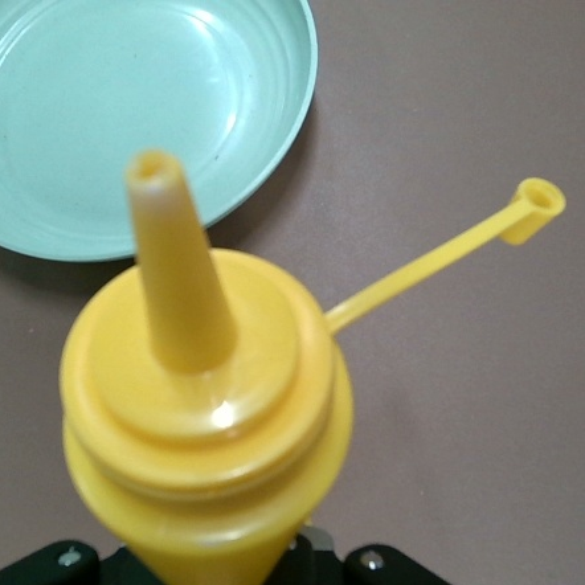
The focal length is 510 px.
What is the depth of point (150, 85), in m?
0.263
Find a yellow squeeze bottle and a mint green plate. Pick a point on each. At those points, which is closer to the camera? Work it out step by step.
Yellow squeeze bottle: pixel (207, 393), depth ≈ 6.7 cm
Mint green plate: pixel (36, 95), depth ≈ 26.6 cm
Compare the depths: 6.7 < 26.6
Answer: yellow squeeze bottle
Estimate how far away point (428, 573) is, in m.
0.105
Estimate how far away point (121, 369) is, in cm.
6.9
